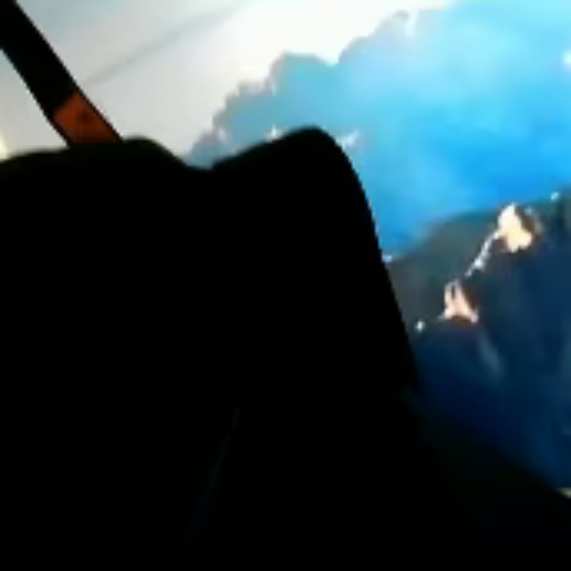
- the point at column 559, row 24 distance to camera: 28.0 cm
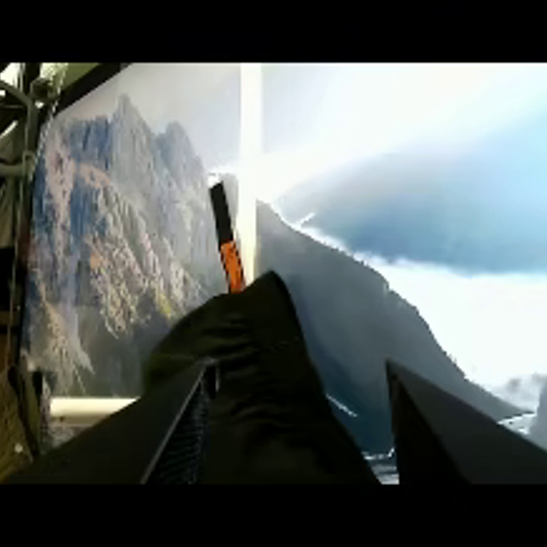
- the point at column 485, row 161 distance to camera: 51.5 cm
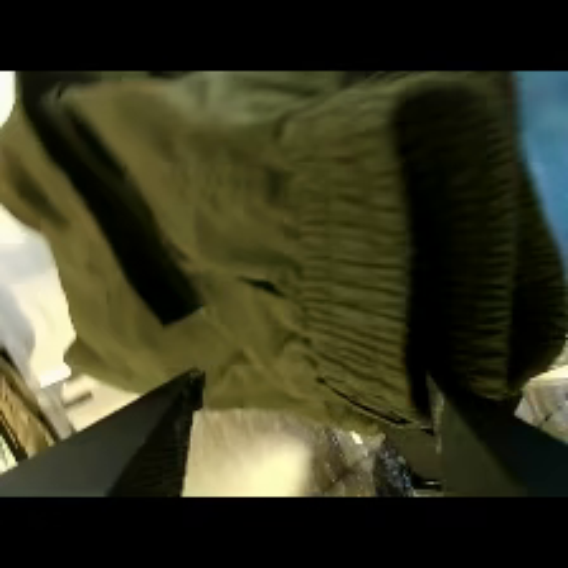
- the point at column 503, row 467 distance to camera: 11.6 cm
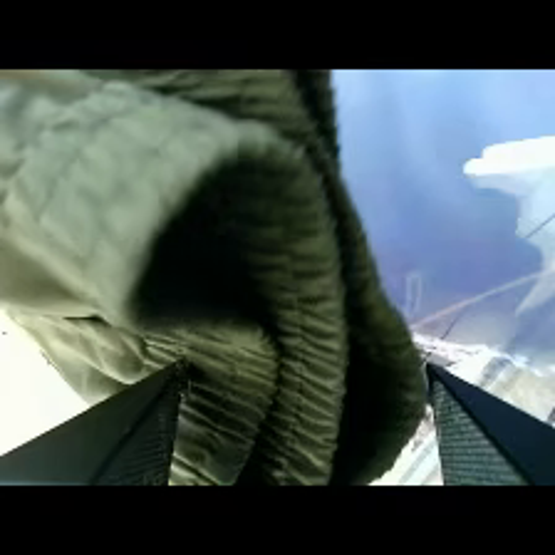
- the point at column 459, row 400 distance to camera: 13.6 cm
